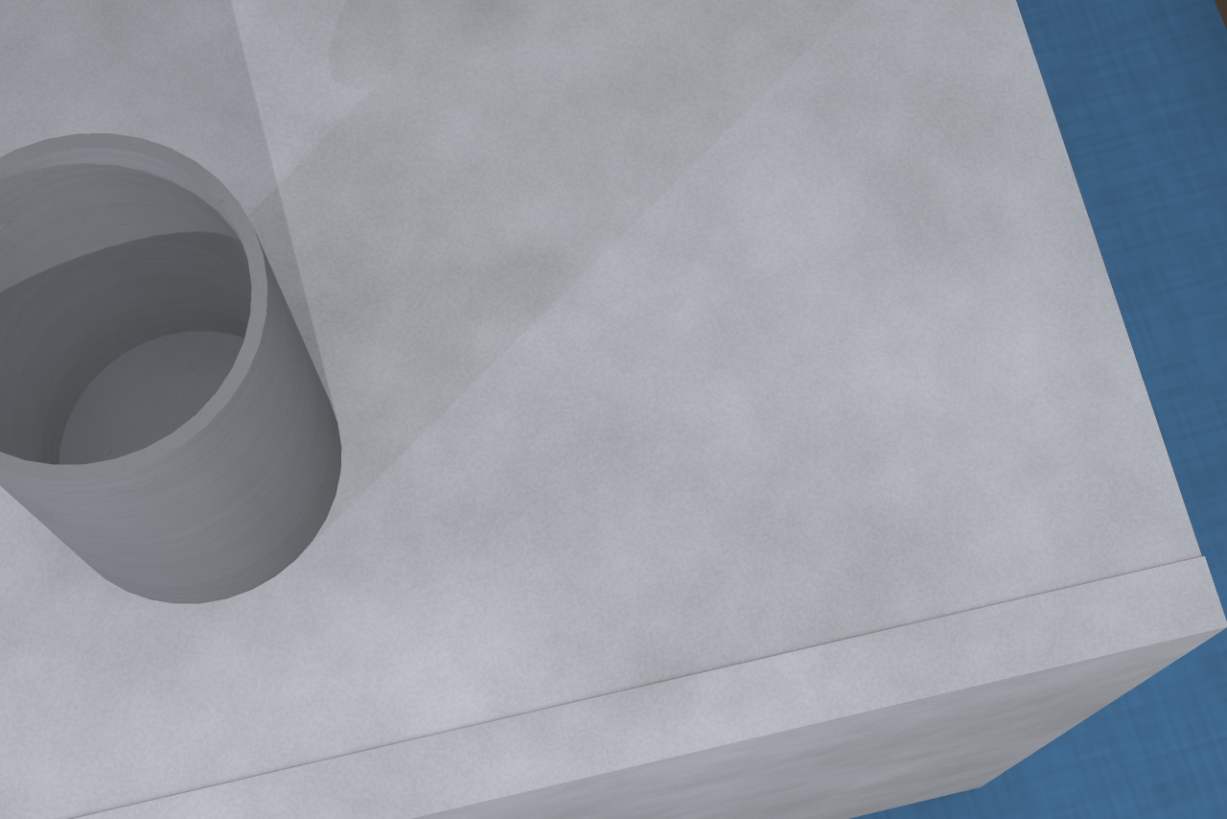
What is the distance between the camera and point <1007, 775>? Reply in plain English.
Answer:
It's 74.9 cm away.
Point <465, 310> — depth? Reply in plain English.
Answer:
It's 47.4 cm away.
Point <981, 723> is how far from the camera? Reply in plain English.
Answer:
Depth: 52.6 cm.
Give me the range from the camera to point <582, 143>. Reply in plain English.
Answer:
Roughly 48.8 cm.
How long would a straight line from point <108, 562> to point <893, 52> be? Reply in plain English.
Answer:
Roughly 23.3 cm in a straight line.
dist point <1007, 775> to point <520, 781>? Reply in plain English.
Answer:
Just about 36.0 cm.
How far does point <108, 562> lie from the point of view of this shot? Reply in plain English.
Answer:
It's about 41.7 cm away.
